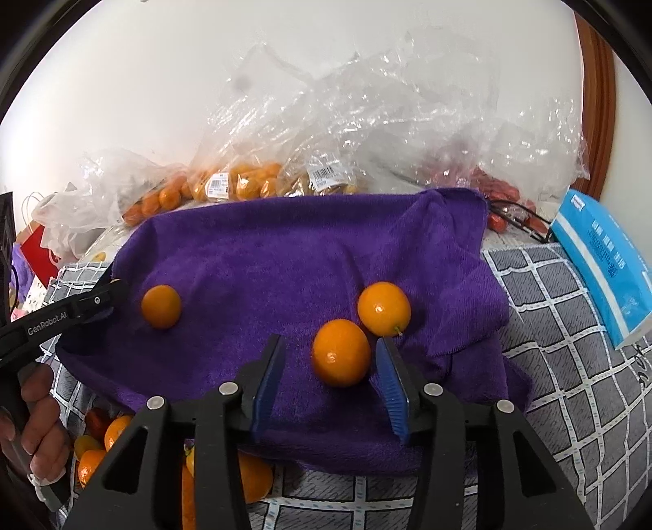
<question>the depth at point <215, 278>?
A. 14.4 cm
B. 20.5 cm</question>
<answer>B</answer>
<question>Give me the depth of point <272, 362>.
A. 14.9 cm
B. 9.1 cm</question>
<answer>B</answer>
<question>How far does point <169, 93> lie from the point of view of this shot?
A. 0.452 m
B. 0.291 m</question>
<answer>B</answer>
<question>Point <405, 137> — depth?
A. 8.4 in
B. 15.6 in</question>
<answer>A</answer>
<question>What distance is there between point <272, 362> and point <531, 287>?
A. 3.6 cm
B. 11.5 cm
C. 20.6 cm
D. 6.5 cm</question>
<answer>C</answer>
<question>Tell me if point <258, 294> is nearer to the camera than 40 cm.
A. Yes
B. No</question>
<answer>A</answer>
